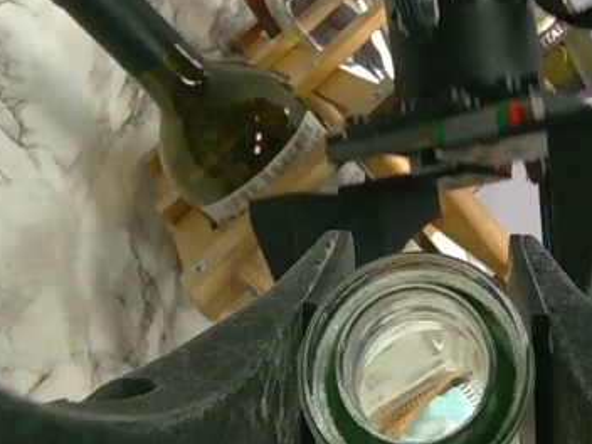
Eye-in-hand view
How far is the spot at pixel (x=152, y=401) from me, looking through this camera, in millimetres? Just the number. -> 74
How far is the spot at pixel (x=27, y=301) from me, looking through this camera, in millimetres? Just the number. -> 434
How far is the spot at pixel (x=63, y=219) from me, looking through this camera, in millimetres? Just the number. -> 463
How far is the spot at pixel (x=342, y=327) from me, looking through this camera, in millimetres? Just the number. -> 108
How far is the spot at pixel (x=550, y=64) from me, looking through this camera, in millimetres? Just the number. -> 496
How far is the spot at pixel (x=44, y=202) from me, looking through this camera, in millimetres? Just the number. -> 458
